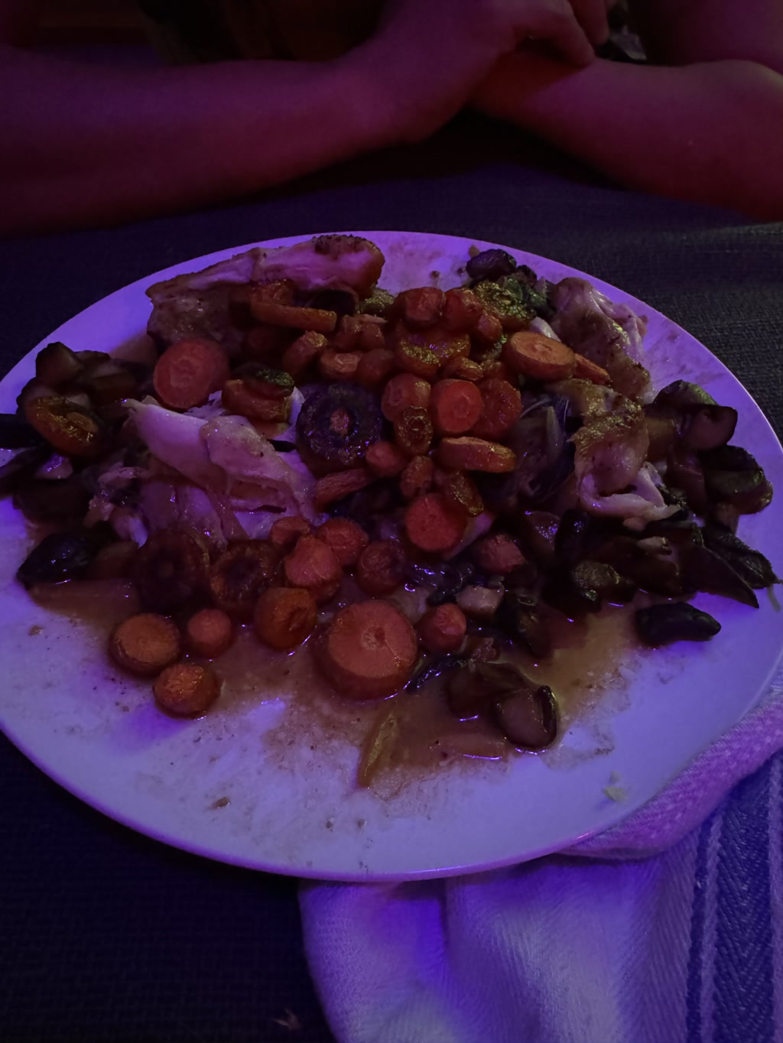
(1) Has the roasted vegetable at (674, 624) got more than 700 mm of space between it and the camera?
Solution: No
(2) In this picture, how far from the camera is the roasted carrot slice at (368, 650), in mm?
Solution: 332 mm
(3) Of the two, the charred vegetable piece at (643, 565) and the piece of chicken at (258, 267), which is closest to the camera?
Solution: The charred vegetable piece
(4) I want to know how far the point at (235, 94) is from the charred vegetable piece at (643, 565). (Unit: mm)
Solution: 325 mm
